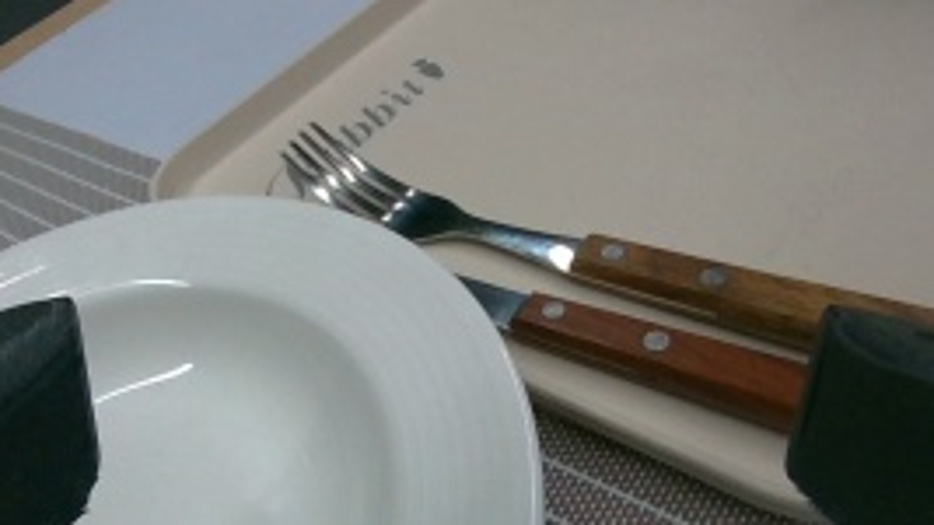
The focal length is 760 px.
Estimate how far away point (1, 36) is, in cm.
166.9
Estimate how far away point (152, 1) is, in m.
0.445
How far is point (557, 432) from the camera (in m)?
0.184
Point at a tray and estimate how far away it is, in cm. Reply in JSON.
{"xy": [816, 110], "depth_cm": 23.9}
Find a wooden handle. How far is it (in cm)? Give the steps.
Pixel: (760, 302)
Edge pixels: (787, 346), (801, 281)
Size in the image = sqrt((801 - 787)^2 + (346 - 281)^2) = 66 px
Real size ≈ 1.6 cm
Distance = focal length * real size / size in the image = 760 * 1.6 / 66 = 18.4 cm
